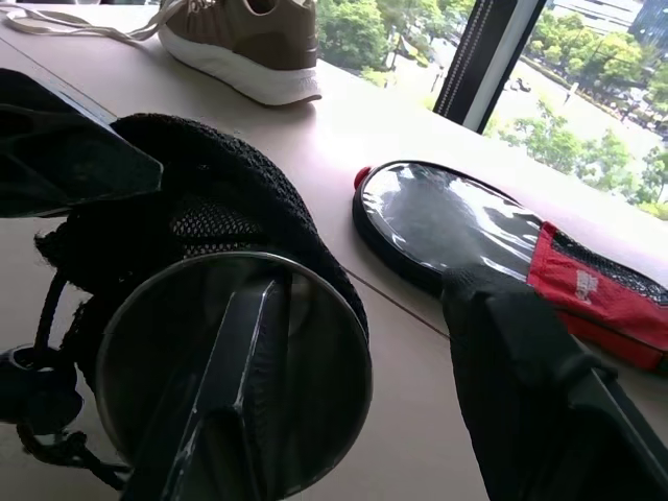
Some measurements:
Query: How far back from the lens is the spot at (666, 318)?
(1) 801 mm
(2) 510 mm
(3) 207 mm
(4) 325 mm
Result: (4)
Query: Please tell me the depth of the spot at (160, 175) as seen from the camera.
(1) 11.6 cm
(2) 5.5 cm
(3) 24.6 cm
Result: (1)
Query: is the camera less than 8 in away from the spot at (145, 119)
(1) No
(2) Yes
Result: (2)
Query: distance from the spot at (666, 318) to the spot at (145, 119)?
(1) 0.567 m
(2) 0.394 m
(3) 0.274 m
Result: (2)
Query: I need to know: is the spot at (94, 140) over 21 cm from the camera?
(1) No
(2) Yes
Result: (1)
